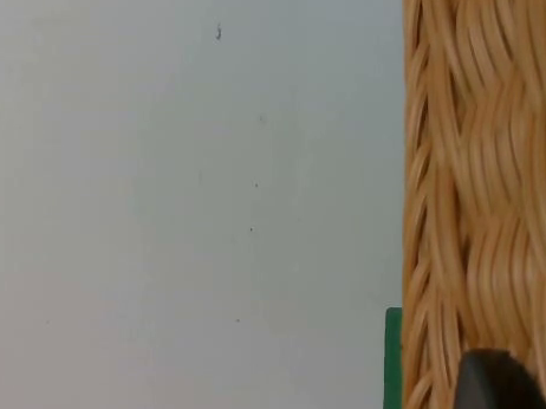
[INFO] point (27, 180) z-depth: 25 centimetres
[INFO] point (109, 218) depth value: 26 centimetres
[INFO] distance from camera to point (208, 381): 27 centimetres
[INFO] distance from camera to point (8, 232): 24 centimetres
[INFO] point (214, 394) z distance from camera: 27 centimetres
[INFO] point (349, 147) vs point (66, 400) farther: point (349, 147)
